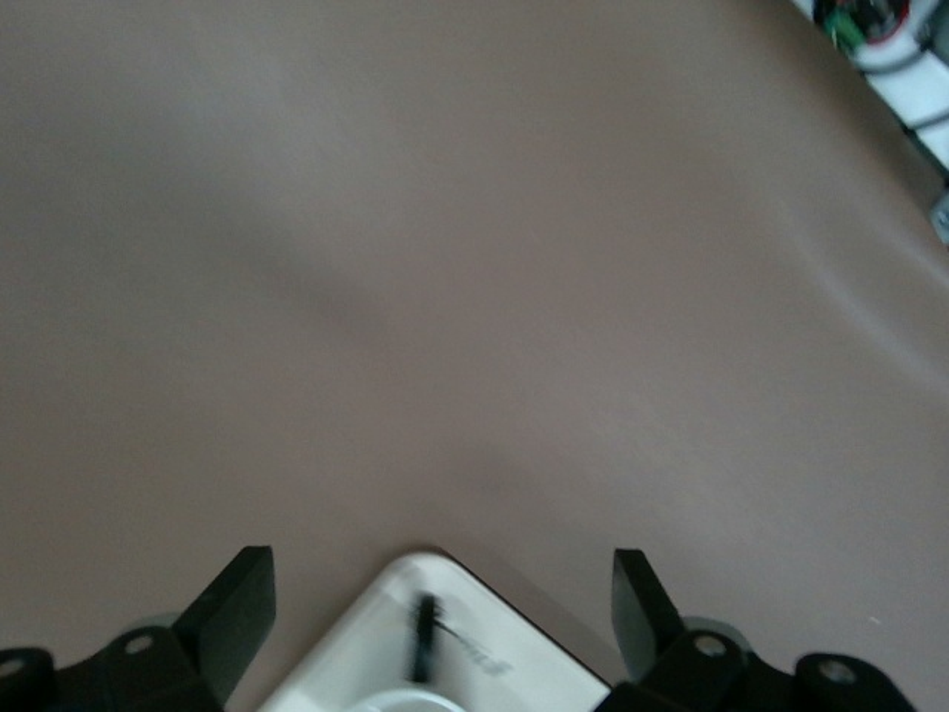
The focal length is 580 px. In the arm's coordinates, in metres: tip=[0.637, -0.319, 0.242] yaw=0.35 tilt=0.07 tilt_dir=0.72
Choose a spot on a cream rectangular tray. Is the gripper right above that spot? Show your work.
Cream rectangular tray: pixel (461, 631)
Where the gripper would land: (443, 430)
Offset right in the image ≈ 0.010 m
Offset up in the image ≈ -0.147 m
Image right, in the arm's axes = (cos(yaw), sin(yaw)) = (cos(0.35), sin(0.35)) = (0.939, 0.343)
Image up, in the arm's axes = (-sin(yaw), cos(yaw)) = (-0.343, 0.939)
Move = offset right × image right + offset up × image up = 0.010 × (0.939, 0.343) + (-0.147) × (-0.343, 0.939) = (0.060, -0.135) m
Target = tip + move = (0.637, -0.319) + (0.060, -0.135) = (0.697, -0.454) m
Distance to move = √(0.060² + (-0.135)²) = 0.148 m
Lined up (within 0.02 m)? 0.148 ≥ 0.02, so no
